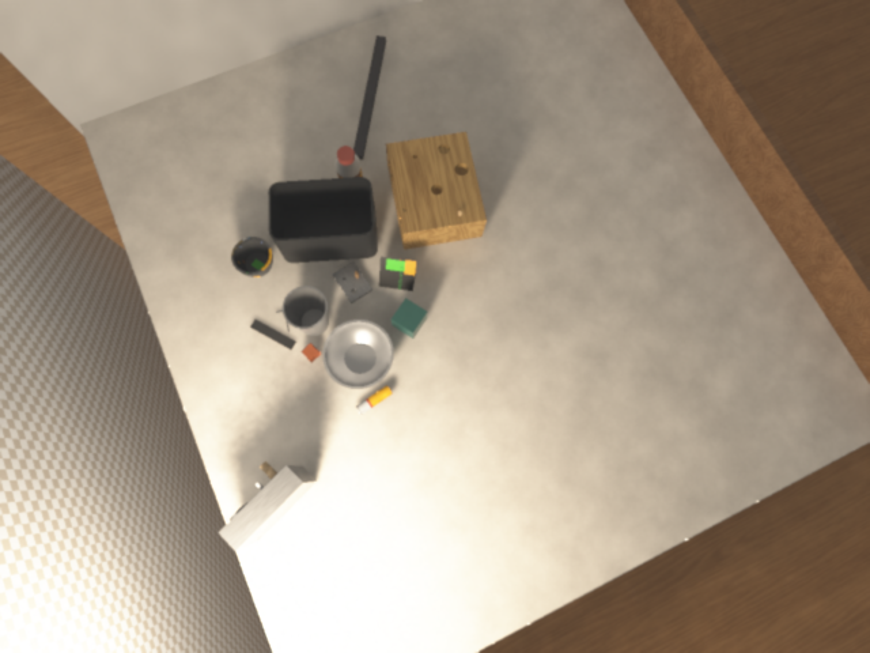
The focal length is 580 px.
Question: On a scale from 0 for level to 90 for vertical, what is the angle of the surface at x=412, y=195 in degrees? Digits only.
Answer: 0

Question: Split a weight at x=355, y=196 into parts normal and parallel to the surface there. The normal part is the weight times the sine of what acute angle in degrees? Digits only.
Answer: 0

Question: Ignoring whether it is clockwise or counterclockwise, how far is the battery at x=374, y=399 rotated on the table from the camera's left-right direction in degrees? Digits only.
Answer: 35

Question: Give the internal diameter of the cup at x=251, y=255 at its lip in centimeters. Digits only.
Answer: 6

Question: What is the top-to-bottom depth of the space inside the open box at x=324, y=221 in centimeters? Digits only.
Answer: 10

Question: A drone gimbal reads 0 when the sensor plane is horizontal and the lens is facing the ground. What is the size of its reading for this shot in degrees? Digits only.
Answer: 14

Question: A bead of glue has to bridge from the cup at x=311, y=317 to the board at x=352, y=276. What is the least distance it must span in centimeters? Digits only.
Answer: 5

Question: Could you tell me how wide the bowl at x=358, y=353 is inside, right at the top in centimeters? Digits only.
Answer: 11

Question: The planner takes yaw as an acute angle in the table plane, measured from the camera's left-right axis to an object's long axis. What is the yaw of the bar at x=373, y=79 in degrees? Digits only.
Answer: 82

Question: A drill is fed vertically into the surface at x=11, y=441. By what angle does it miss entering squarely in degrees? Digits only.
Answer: 90

